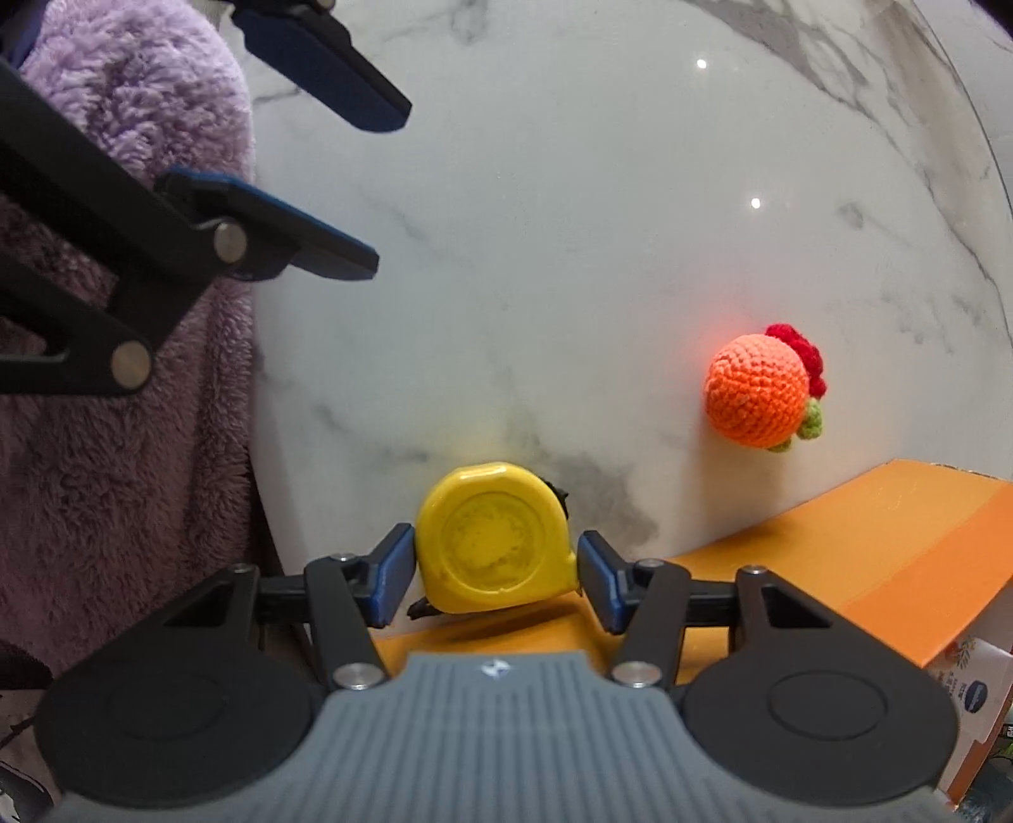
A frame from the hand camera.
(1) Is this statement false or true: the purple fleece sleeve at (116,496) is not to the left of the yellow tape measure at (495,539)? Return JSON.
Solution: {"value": "false"}
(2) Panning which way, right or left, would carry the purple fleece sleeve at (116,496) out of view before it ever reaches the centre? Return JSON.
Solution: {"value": "right"}
